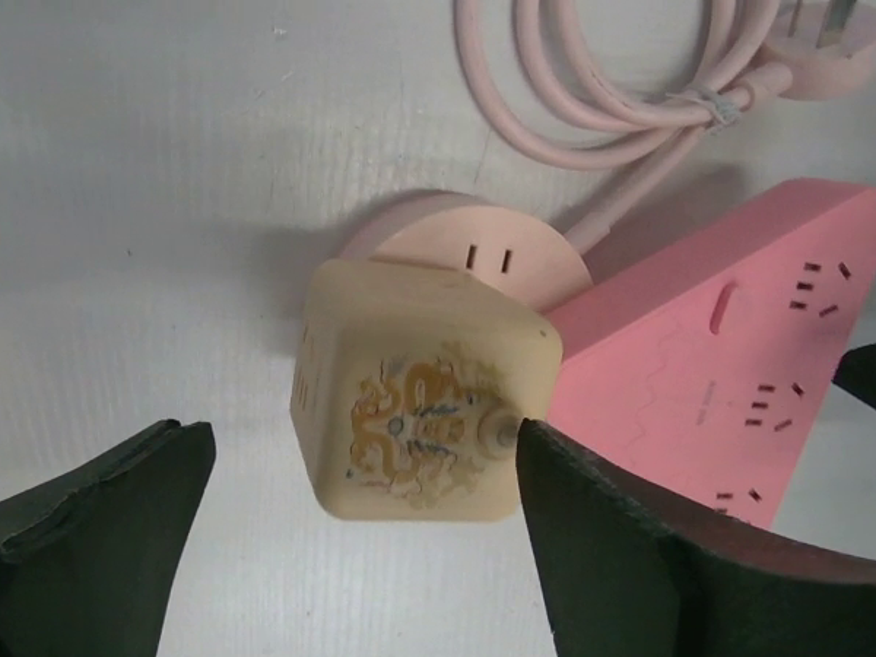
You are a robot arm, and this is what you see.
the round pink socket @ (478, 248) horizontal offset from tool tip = Right 41 mm.
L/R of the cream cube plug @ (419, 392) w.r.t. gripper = Right.
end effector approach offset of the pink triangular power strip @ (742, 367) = 56 mm.
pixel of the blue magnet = Can't see any blue magnet.
